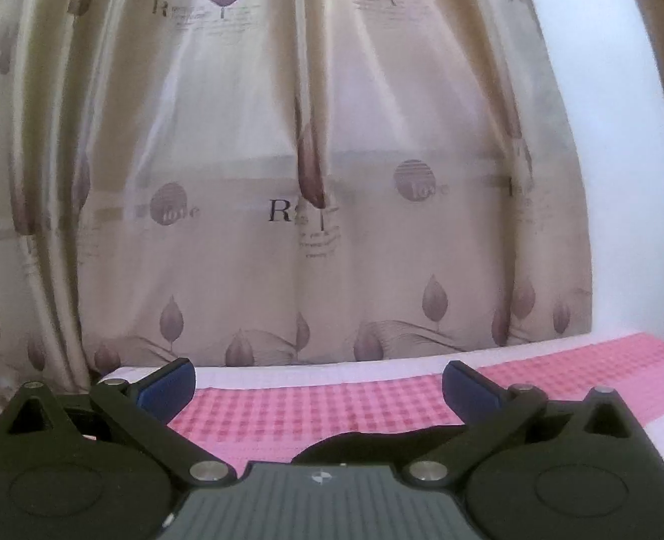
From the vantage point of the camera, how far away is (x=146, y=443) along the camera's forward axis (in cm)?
6.5

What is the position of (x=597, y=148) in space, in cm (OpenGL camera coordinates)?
(61.0, 28.1, -67.7)

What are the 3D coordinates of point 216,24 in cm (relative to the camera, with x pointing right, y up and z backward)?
(-22.4, 48.8, -61.0)

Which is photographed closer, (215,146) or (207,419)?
(207,419)

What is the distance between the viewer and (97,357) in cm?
62.9

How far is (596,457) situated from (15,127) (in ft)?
3.089

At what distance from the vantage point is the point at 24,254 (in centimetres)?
58.5

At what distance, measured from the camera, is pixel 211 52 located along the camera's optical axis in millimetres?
619

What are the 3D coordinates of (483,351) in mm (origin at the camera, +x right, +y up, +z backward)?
(302, -161, -700)

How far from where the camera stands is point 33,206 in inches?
22.88

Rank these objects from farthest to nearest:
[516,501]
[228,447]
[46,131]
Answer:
1. [46,131]
2. [228,447]
3. [516,501]

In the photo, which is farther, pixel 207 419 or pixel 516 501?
pixel 207 419

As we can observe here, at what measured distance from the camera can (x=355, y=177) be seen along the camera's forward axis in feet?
2.151

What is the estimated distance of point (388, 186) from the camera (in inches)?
26.10

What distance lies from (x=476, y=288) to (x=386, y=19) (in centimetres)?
55.5

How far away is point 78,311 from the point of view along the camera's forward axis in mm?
616

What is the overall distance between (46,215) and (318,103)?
1.852 feet

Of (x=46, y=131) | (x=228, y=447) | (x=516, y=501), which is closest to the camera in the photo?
(x=516, y=501)

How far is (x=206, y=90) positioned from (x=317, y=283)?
422mm

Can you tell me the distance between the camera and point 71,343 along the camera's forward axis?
602mm

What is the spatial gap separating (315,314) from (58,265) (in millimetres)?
513

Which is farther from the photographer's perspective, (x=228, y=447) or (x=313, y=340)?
(x=313, y=340)

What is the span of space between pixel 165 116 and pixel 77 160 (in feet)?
0.628
